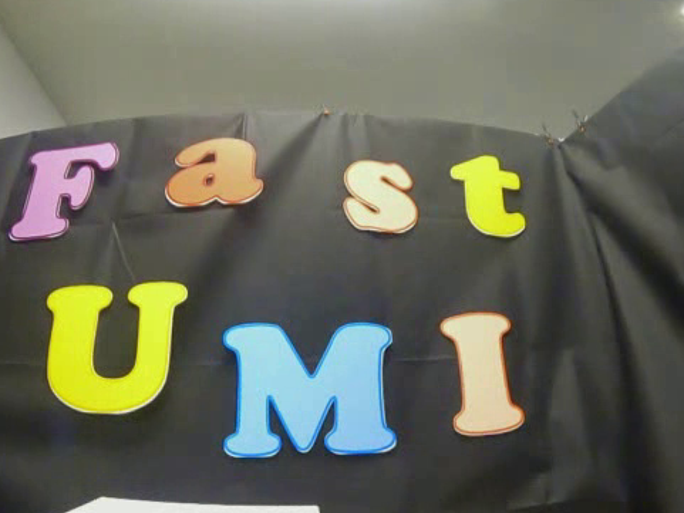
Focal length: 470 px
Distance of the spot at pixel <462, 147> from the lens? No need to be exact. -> approximately 49 in
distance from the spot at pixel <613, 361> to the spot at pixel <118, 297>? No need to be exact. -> approximately 45 in
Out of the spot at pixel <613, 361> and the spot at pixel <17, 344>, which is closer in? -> the spot at pixel <17, 344>
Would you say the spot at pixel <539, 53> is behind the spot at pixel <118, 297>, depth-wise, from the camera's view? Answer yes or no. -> yes
